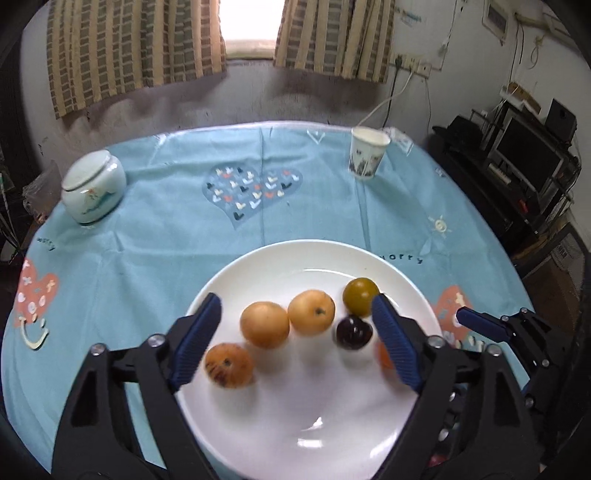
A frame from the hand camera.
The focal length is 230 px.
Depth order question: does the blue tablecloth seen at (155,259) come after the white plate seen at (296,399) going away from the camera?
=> yes
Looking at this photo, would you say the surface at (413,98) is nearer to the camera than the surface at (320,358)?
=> no
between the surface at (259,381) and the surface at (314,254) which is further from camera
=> Depth comparison of the surface at (259,381) and the surface at (314,254): the farther is the surface at (314,254).
